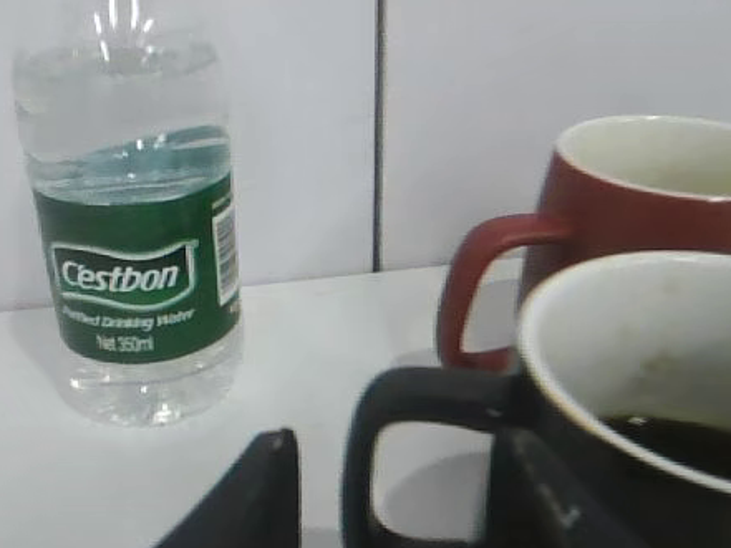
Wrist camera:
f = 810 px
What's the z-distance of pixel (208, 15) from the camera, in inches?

11.5 inches

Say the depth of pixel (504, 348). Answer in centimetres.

27.5 centimetres

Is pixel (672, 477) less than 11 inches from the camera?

yes

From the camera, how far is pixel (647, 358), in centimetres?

18.1 centimetres

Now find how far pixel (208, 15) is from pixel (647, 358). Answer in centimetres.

19.7 centimetres

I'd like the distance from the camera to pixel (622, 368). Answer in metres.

0.179 metres

